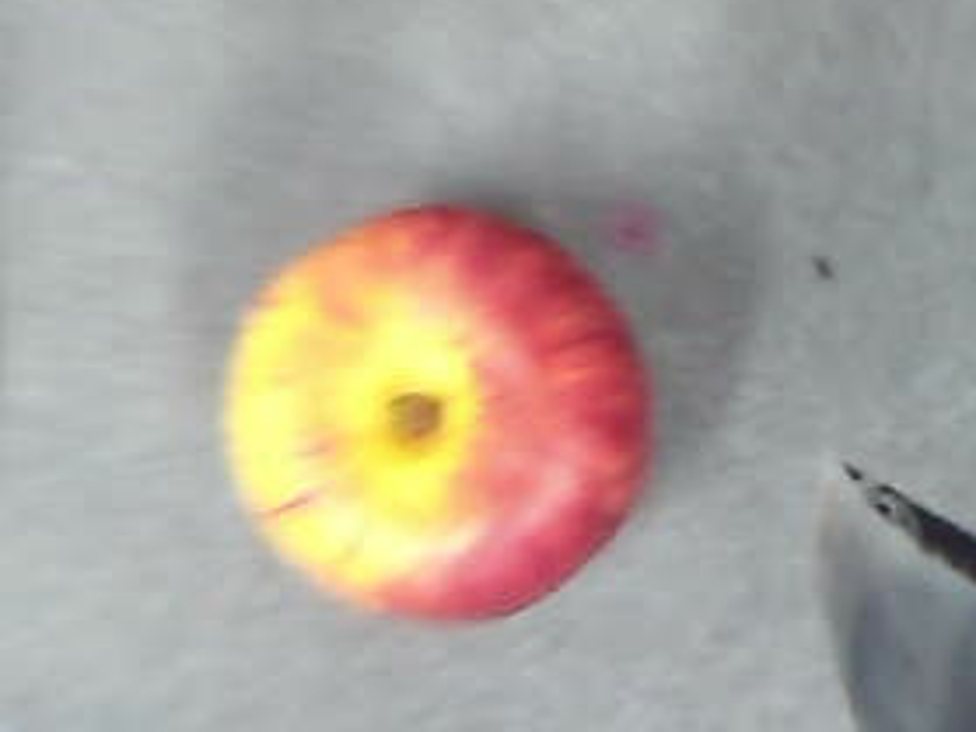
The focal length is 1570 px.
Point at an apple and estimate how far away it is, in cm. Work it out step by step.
Location: (439, 394)
Endpoints: (229, 413), (652, 413)
Size in the image = 652 - 229 = 423 px
True size ~ 7.0 cm
Depth = focal length * true size / size in the image = 1570 * 7.0 / 423 = 26.0 cm
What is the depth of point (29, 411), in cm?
33.8
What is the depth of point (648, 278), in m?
0.313
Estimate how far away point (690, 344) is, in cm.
30.8
